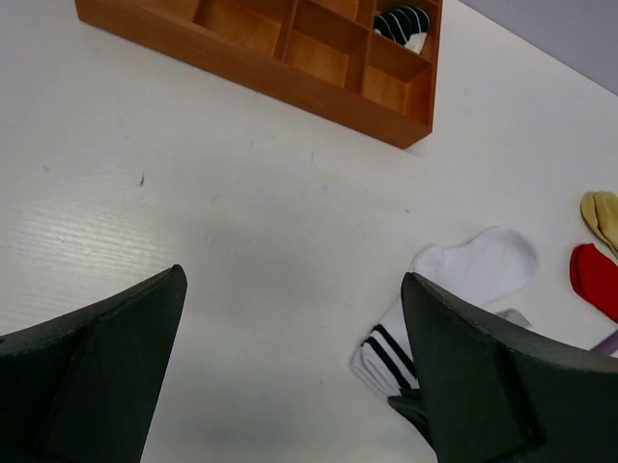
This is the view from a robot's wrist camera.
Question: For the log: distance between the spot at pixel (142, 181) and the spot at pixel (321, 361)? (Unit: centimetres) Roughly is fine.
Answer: About 23 centimetres.

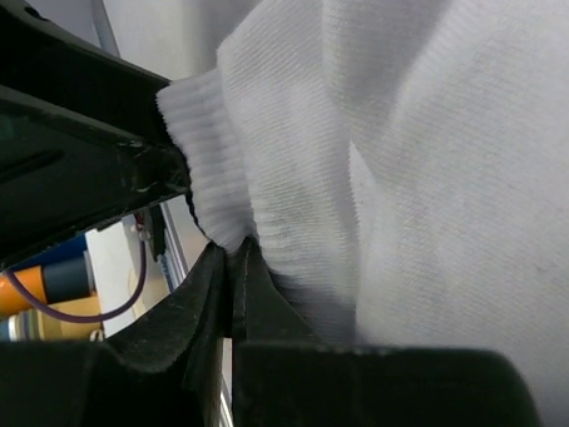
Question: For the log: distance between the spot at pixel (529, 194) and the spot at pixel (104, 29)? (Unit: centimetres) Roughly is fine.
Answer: About 60 centimetres.

